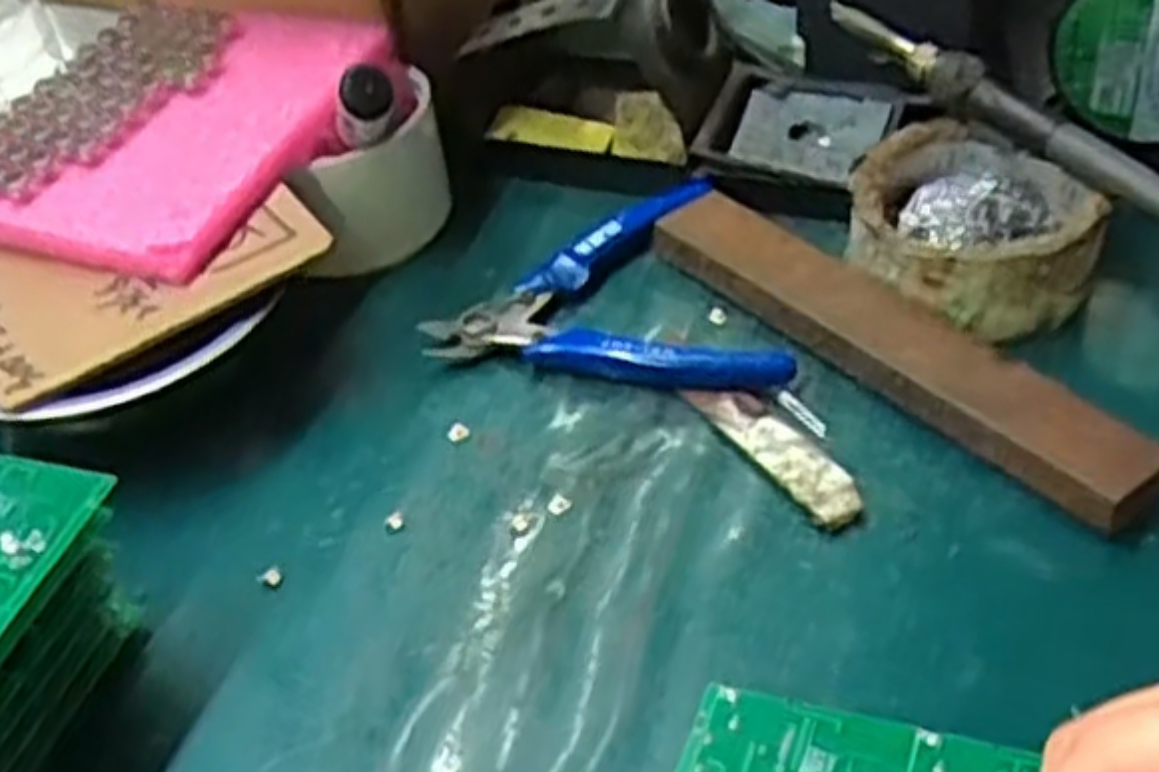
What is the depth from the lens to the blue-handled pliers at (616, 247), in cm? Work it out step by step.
Edges: (425, 353), (790, 353)
Real size across the view ≈ 12.9 cm
Size in the image = 790 - 425 = 365 px
Focal length ≈ 1340 px
Depth = focal length · real size / size in the image = 1340 · 12.9 / 365 = 47.4 cm
